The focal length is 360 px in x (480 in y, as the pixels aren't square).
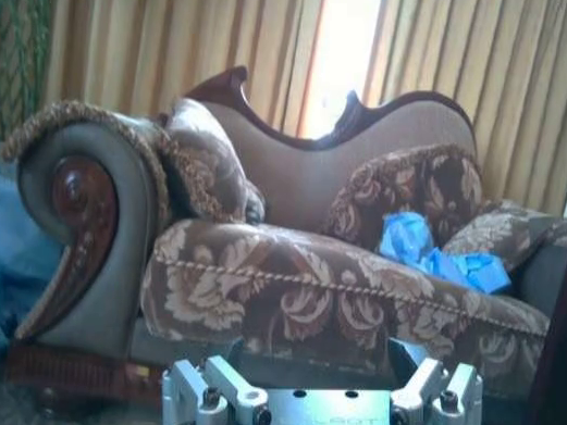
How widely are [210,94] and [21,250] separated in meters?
0.949

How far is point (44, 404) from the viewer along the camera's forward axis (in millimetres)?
943

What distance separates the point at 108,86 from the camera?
6.998 feet

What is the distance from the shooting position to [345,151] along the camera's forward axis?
73.34 inches

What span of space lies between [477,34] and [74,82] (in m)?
2.665

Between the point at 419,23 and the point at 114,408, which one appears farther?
the point at 419,23

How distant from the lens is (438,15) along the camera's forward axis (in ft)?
8.103

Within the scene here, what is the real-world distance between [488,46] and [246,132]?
1.941 metres

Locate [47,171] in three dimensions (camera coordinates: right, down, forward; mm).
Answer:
(-542, -70, 840)

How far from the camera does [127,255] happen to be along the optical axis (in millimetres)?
892

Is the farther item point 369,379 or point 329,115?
point 329,115

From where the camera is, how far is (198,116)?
1.245 m

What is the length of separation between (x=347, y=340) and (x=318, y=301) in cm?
11.4

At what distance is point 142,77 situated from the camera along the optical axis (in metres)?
2.175

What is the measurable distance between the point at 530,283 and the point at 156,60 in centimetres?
212.5

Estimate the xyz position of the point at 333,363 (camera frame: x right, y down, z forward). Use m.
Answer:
(0.134, 0.301, 0.922)

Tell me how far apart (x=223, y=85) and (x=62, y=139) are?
3.337ft

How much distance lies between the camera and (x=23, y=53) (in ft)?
6.459

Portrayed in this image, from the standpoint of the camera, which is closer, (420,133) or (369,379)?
(369,379)

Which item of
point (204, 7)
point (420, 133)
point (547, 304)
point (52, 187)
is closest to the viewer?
point (52, 187)

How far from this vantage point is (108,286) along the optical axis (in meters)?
0.894

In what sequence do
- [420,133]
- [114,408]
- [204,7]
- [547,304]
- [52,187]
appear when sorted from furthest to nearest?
[204,7] > [420,133] > [547,304] > [114,408] > [52,187]

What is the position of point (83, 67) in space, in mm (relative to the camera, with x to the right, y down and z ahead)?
(-1162, -630, 2137)
